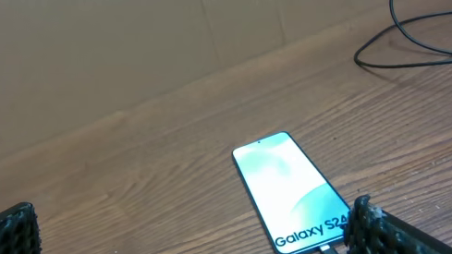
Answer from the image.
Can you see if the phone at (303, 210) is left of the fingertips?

No.

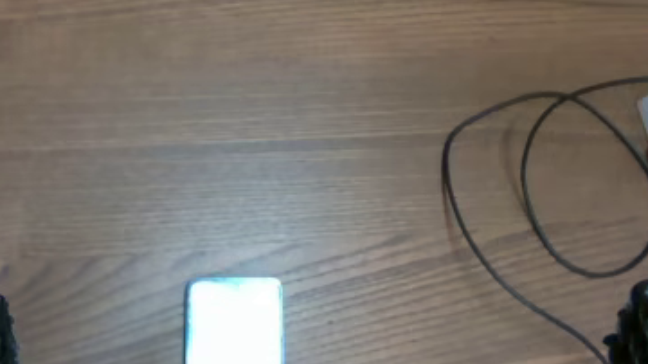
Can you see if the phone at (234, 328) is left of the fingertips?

Yes.

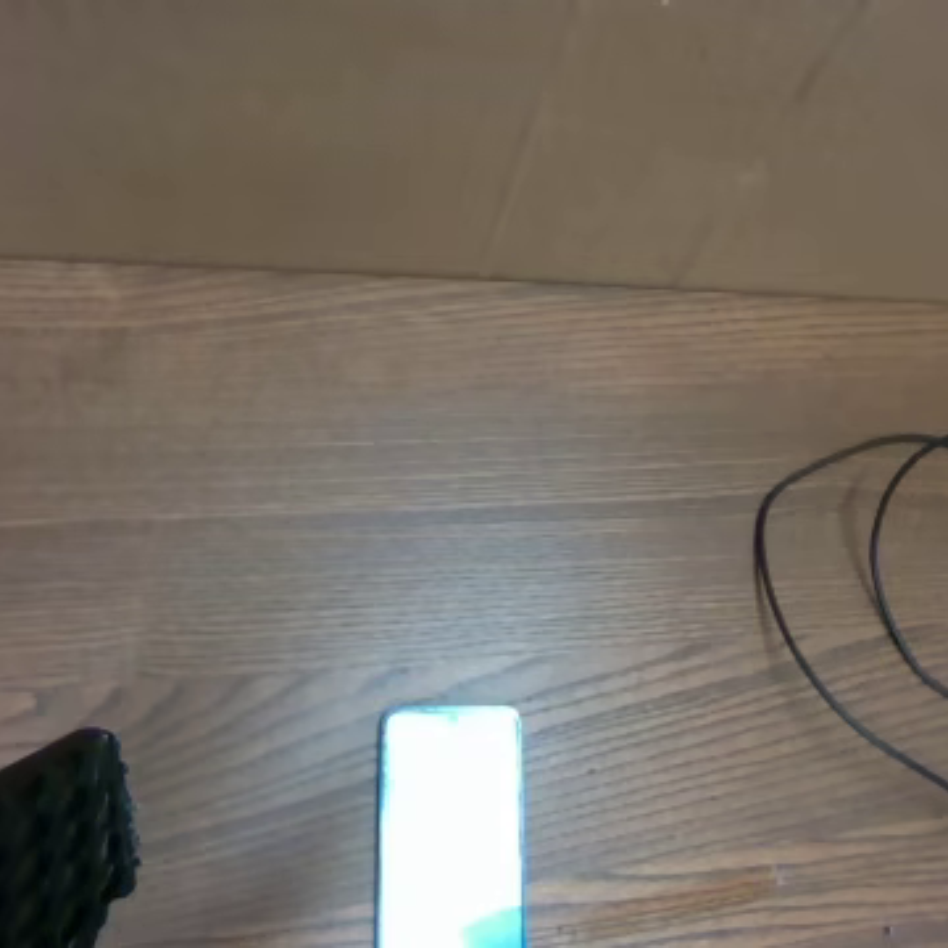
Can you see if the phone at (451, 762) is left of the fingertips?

Yes.

